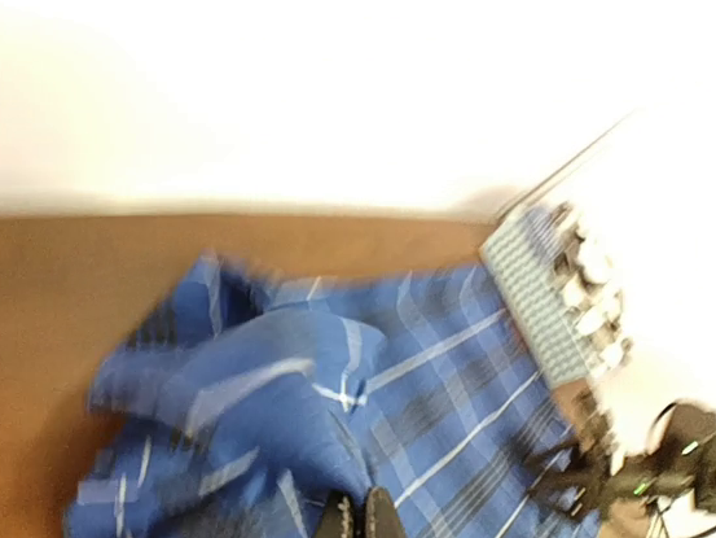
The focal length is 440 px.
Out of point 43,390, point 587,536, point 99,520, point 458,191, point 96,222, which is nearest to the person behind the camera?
point 99,520

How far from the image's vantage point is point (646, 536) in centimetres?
59.9

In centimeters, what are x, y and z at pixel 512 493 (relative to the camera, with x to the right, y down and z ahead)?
(17.8, 25.6, 43.3)

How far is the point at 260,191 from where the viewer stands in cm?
48.0

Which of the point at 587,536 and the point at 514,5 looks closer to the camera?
the point at 514,5

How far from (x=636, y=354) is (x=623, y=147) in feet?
1.32

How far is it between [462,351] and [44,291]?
460 mm

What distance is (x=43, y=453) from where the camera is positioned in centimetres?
21.9

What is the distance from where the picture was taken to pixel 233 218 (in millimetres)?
437

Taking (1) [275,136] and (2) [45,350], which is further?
(1) [275,136]

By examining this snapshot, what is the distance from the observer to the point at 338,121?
437 millimetres

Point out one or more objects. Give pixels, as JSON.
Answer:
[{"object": "blue cloth", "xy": [279, 384]}]

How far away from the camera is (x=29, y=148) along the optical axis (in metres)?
0.28

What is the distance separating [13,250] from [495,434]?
1.741 ft

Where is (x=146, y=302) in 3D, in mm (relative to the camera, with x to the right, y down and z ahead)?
(-174, 27, 330)

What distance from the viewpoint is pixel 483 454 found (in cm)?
44.8

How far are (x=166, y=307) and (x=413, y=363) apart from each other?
0.27 meters

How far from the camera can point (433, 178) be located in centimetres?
63.3
